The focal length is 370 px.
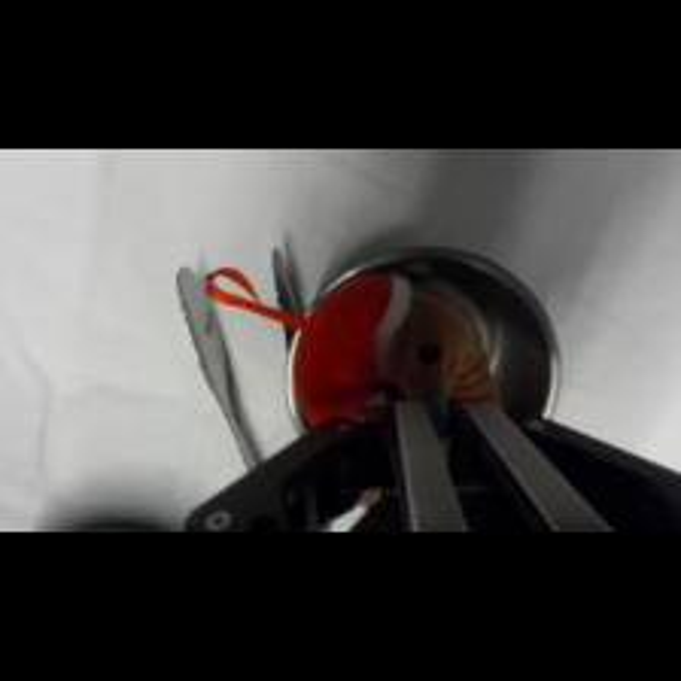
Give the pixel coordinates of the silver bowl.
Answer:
(518, 326)

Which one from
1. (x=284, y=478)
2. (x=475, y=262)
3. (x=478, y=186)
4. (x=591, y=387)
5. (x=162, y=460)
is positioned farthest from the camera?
(x=162, y=460)

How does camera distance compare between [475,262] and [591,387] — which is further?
[591,387]

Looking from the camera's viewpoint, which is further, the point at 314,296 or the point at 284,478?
the point at 314,296

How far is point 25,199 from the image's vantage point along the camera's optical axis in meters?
0.209

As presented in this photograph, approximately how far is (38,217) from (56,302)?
0.049 metres

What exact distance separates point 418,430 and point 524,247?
0.503 feet

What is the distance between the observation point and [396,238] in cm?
20.7

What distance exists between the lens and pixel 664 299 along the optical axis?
0.209 meters

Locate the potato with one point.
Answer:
(408,351)

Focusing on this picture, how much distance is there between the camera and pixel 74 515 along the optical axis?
26.5cm

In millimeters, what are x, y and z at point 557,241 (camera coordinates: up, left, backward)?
(57, -120, -203)

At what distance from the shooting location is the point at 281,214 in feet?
0.675

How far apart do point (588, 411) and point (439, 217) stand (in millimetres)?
152

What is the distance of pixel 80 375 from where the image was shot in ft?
0.777

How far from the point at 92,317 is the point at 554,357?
0.865ft

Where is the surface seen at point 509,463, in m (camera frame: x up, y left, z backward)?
(-0.028, -0.039, -0.086)

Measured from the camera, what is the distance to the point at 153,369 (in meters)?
0.234

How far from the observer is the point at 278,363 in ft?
0.750
